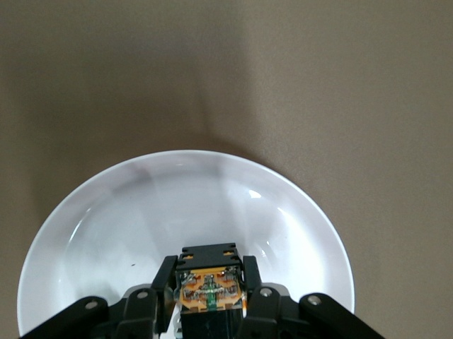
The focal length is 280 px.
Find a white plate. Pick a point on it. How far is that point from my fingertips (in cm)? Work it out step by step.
Where the fingertips would meet: at (210, 270), depth ≈ 16.4 cm
White plate: at (156, 204), depth ≈ 15.0 cm
Ahead = object depth - fingertip depth = 15.0 - 16.4 = -1.4 cm
Right of the fingertips ≈ -2.8 cm
Down from the fingertips ≈ -4.1 cm
Straight-line distance = sqrt(ahead^2 + right^2 + down^2) = sqrt((-1.4)^2 + (-2.8)^2 + (-4.1)^2) = 5.2 cm
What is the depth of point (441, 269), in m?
0.174
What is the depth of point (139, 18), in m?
0.143
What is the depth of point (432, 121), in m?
0.160
